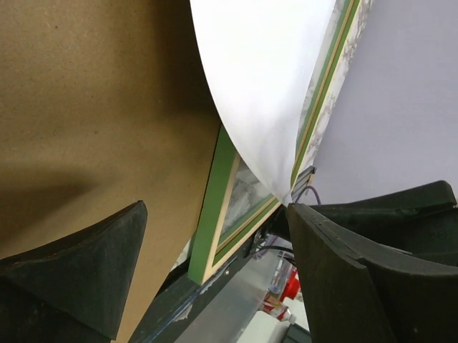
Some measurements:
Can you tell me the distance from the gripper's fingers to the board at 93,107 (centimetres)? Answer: 8.0 cm.
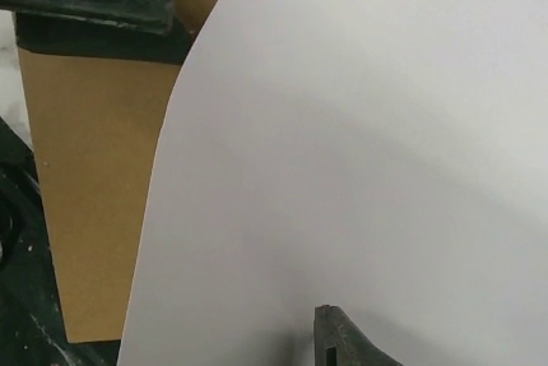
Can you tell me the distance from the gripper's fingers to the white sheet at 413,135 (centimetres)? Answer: 8.3 cm.
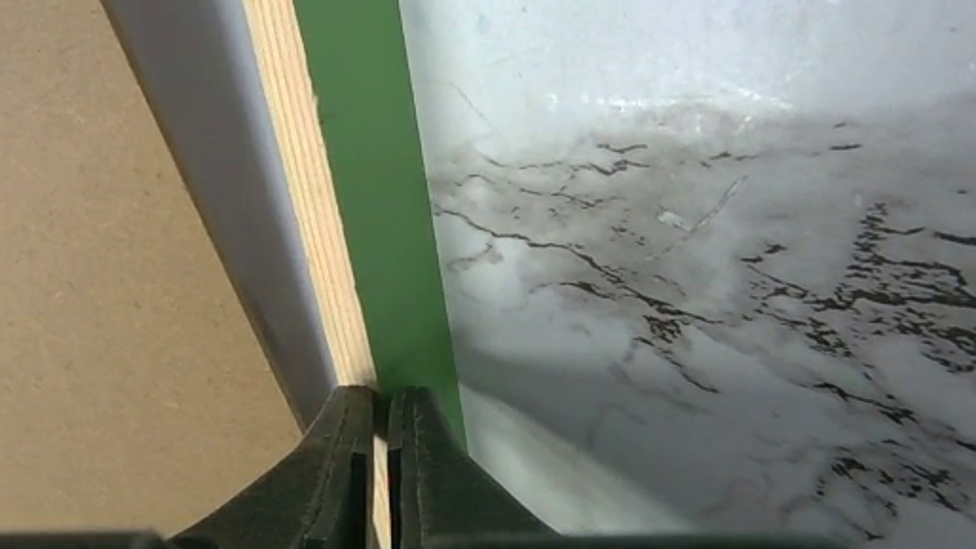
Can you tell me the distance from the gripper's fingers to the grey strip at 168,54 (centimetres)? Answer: 8.7 cm.
